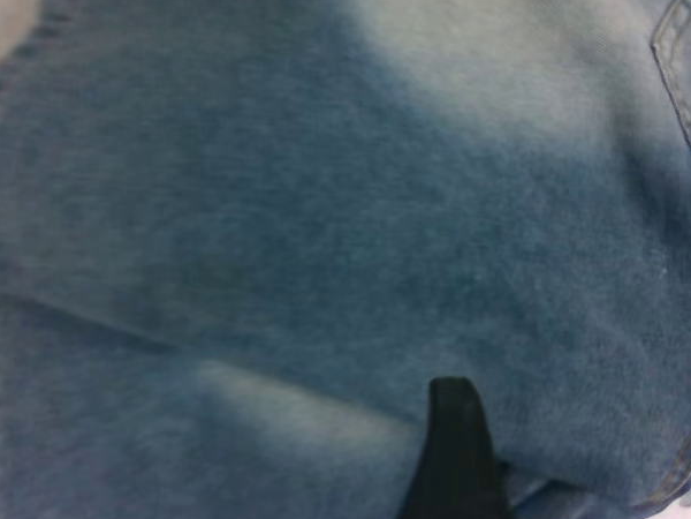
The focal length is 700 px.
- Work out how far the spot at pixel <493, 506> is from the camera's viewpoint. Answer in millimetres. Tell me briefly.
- The camera is separated from the spot at pixel <493, 506> by 85 mm.
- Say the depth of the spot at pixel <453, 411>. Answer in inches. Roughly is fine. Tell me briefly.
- The camera sees the spot at pixel <453, 411> at a depth of 4 in.
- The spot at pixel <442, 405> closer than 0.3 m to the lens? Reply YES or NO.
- YES
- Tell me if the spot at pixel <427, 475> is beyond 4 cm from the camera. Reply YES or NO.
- YES
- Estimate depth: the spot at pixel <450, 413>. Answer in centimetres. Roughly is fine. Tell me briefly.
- The z-distance from the camera to the spot at pixel <450, 413> is 11 cm.
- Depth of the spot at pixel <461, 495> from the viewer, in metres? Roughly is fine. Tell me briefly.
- From the viewpoint of this photo, the spot at pixel <461, 495> is 0.09 m away.
